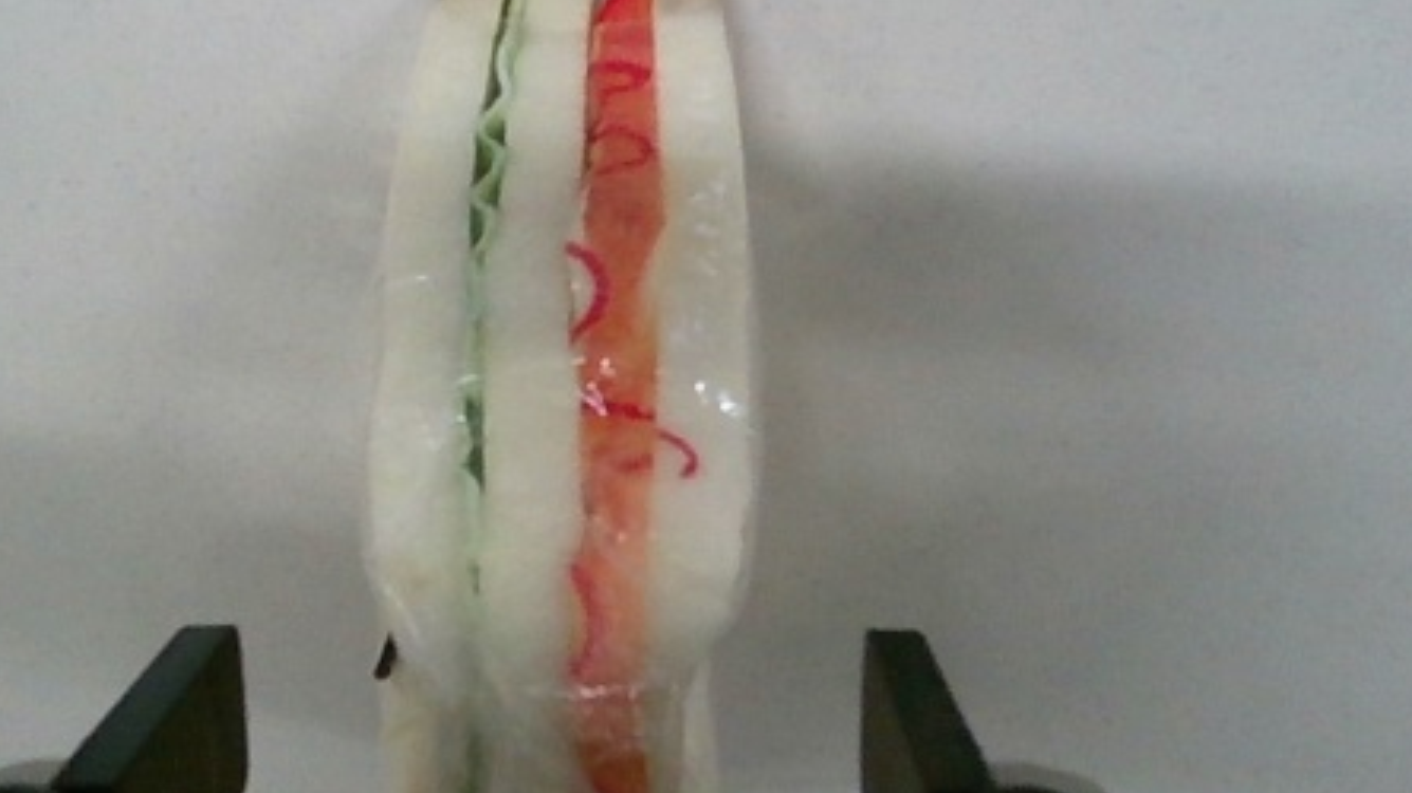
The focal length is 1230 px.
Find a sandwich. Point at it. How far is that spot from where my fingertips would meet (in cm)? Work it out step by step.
Where the fingertips would meet: pixel (561, 661), depth ≈ 16.3 cm
Sandwich: pixel (566, 442), depth ≈ 14.8 cm
Ahead = object depth - fingertip depth = 14.8 - 16.3 = -1.5 cm
Right of the fingertips ≈ 0.2 cm
Down from the fingertips ≈ -3.1 cm
Distance = √(ahead² + right² + down²) = √((-1.5)² + 0.2² + (-3.1)²) = 3.4 cm
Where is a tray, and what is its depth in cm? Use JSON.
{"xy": [11, 125], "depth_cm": 21.1}
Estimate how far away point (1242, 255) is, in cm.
21.1
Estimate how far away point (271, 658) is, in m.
0.234
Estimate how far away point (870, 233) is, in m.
0.212
